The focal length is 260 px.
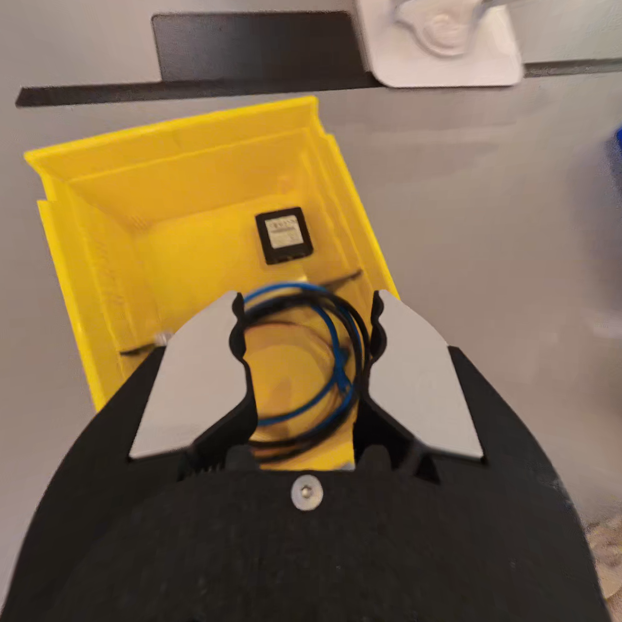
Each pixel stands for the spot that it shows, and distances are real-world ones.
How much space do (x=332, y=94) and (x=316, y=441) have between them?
41.2cm

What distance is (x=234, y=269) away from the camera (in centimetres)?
28.4

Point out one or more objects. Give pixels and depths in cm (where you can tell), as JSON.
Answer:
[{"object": "cords", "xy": [336, 356]}, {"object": "small black switch", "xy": [283, 234], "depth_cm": 27.3}, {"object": "yellow bin", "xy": [188, 161], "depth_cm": 22.1}]

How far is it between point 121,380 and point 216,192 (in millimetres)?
192

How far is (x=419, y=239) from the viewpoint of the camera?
0.322m

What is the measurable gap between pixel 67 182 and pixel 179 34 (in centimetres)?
26.9

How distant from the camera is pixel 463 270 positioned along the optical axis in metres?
0.324

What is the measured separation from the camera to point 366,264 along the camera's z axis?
21.6 cm

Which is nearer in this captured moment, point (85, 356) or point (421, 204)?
point (85, 356)

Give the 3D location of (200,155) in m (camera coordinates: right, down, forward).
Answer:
(-0.093, -0.131, 0.219)

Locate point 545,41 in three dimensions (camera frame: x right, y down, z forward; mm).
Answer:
(354, -407, 394)

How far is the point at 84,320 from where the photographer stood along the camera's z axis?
0.552ft

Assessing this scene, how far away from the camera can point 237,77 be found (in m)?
0.319

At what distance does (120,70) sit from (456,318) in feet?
1.598

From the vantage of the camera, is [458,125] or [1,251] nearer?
[1,251]

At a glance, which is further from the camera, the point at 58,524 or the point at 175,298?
the point at 175,298

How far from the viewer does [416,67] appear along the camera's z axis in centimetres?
35.2

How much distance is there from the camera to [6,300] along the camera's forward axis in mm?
253
